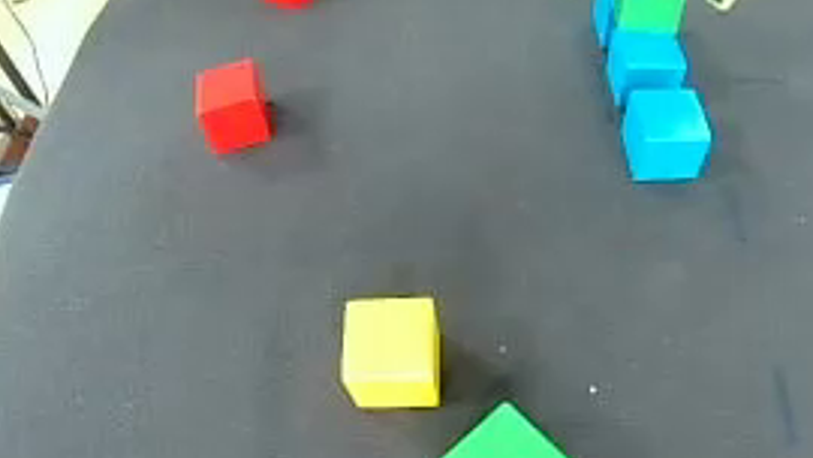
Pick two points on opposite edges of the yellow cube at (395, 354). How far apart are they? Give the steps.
Actual size ≈ 3.3 cm
Edge pixels: (341, 354), (441, 354)
Apparent size = 441 − 341 = 100 px
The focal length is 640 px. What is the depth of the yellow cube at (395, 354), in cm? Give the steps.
Distance = focal length × actual size ÷ apparent size = 640 × 3.3 ÷ 100 = 21.1 cm
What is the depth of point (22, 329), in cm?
25.0
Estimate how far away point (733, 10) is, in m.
0.337
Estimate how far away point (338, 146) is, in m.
0.291
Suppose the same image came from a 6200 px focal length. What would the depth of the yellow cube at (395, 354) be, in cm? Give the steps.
Distance = focal length × actual size ÷ apparent size = 6200 × 3.3 ÷ 100 = 204.6 cm
